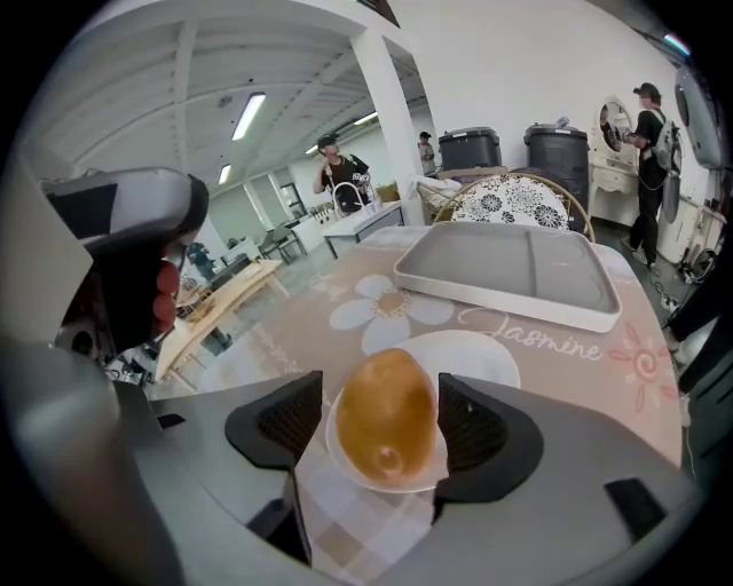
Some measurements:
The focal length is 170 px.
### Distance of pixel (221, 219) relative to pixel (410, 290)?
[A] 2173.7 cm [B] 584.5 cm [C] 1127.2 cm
B

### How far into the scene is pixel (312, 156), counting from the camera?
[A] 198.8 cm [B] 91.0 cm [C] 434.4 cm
C

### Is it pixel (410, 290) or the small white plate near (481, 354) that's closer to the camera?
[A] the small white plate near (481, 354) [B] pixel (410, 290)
A

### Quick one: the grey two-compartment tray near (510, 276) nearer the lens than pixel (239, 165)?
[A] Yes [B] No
A

